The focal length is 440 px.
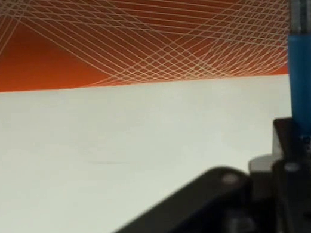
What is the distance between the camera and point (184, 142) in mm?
1072

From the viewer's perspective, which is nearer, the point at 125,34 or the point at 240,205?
the point at 240,205

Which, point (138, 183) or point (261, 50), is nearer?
point (261, 50)

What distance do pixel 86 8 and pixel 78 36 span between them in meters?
0.06

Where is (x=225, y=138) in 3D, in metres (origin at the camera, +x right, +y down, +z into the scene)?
(0.171, 0.054, 1.058)

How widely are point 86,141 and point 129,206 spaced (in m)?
0.19

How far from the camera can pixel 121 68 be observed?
36.80 inches

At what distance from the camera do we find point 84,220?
1.09 m

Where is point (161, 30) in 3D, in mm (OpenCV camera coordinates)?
(14, -185, 936)

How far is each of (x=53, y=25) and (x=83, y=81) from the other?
0.13 m

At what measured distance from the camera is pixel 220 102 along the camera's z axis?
1060 millimetres

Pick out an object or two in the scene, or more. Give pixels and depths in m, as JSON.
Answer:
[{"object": "pen", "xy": [303, 74], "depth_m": 0.154}]

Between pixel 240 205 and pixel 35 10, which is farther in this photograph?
pixel 35 10

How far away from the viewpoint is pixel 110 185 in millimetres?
1090

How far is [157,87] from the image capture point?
1.08 metres

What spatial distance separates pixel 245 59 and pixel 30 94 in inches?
20.49

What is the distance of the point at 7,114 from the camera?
110.4 cm

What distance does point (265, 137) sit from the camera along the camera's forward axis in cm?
104.2
